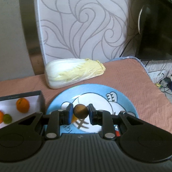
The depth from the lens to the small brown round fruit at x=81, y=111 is thirteen centimetres.
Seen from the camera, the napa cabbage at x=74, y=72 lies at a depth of twenty-seven centimetres.
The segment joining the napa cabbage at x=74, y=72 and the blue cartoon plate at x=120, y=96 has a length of fourteen centimetres.
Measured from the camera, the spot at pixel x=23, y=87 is twenty-nine centimetres away.
